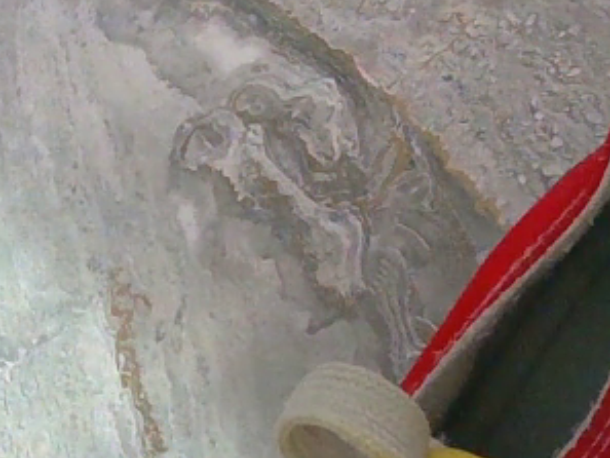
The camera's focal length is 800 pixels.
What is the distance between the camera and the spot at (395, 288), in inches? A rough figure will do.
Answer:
9in
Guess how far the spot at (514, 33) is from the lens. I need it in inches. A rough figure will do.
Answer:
9in
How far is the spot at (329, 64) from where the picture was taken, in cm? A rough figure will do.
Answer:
26cm
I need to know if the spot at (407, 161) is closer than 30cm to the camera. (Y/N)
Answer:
Y
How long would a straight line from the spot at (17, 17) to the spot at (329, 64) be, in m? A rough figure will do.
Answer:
0.19m
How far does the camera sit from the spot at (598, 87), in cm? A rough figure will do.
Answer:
20cm
